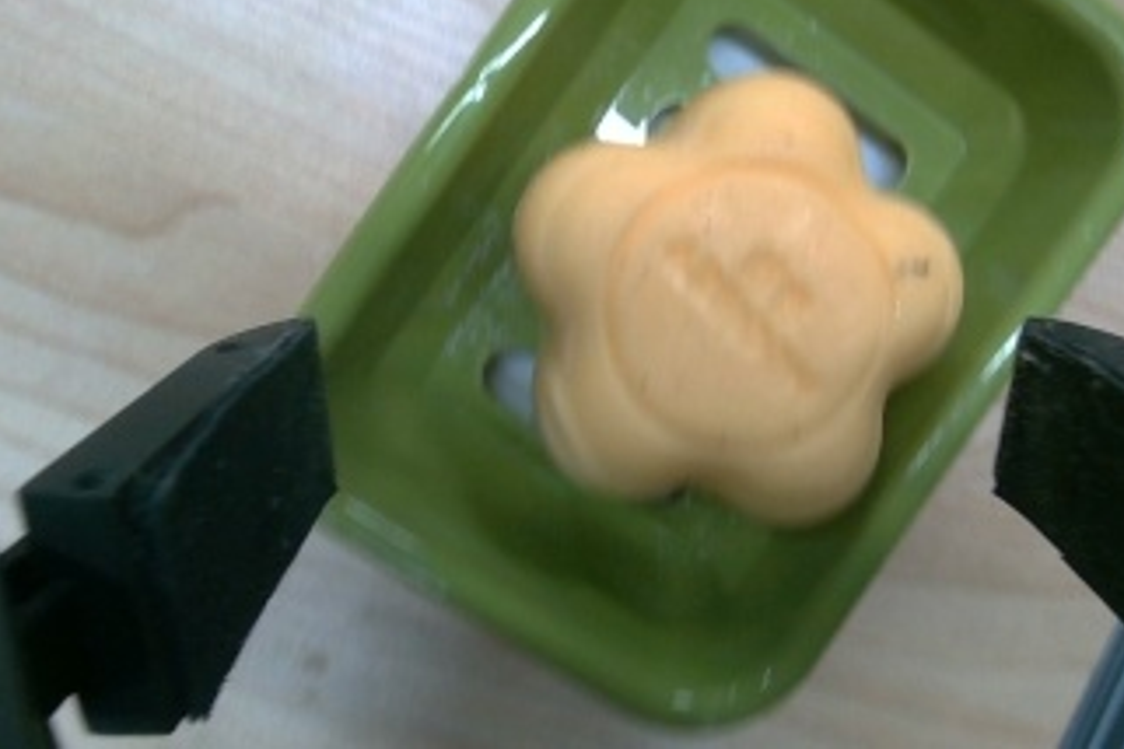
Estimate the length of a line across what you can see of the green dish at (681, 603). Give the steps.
True size ≈ 9.5 cm
Edge pixels: (463, 84), (968, 431)
Size in the image = √((968 − 463)² + (431 − 84)²) = 613 px
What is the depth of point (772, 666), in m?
0.117
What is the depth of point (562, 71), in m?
0.126
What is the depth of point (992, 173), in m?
0.140
